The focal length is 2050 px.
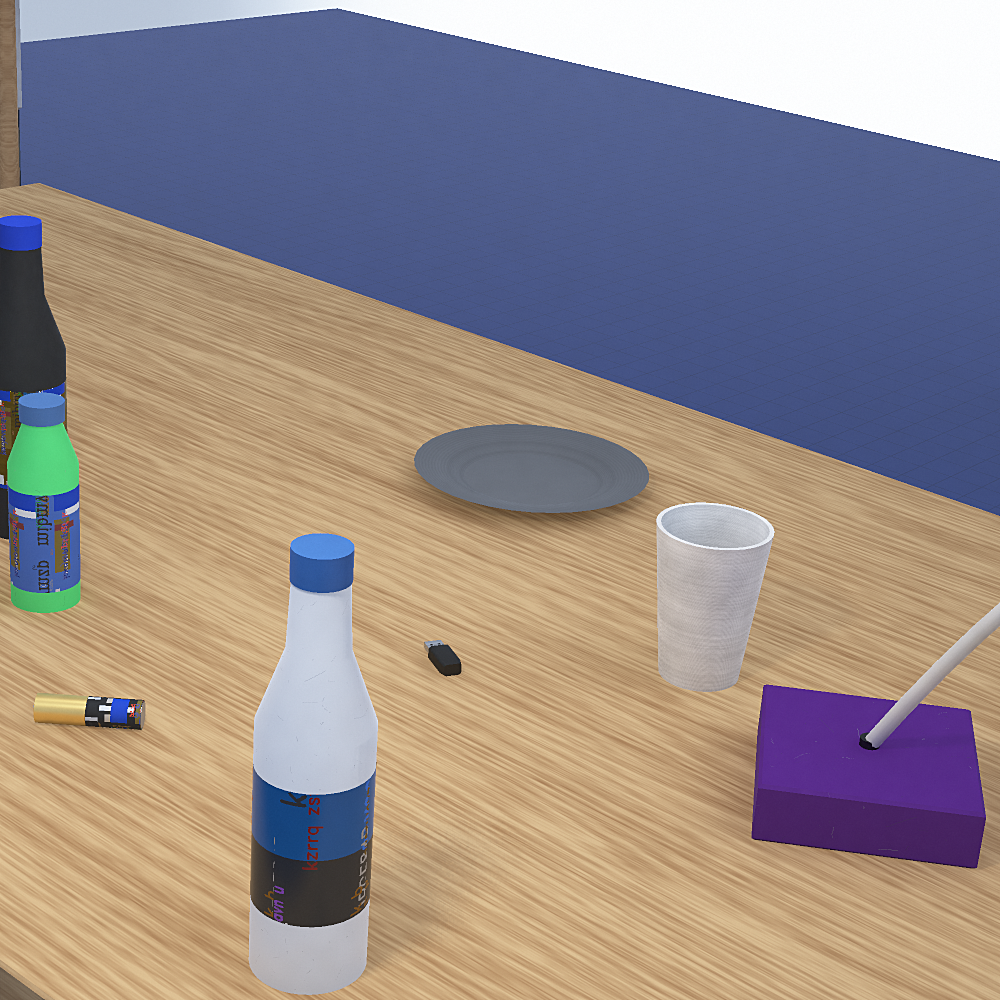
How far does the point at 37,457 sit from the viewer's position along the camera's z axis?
1.349 m

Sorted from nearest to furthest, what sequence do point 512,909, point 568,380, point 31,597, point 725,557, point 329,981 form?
point 329,981 → point 512,909 → point 725,557 → point 31,597 → point 568,380

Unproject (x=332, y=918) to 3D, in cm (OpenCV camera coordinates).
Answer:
(-8.2, 20.5, 100.7)

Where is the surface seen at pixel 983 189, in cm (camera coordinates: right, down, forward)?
(128.6, -82.6, 546.2)

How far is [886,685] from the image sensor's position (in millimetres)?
1372

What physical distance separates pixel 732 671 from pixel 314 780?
0.445 meters

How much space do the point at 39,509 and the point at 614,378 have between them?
255.7 centimetres

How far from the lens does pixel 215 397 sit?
179.5cm

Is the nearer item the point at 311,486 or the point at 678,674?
the point at 678,674

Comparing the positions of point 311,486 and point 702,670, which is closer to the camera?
point 702,670

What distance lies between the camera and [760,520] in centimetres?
134.5

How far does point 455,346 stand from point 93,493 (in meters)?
0.492

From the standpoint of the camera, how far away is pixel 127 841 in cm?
113.7

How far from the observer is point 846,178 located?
5.475m

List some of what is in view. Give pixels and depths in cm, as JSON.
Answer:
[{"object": "cup", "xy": [707, 591], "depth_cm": 131.0}, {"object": "plate", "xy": [531, 468], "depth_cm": 167.9}]

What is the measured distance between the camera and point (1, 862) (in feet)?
3.643

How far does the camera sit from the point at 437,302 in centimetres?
421.8

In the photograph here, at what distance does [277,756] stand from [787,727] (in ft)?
1.245
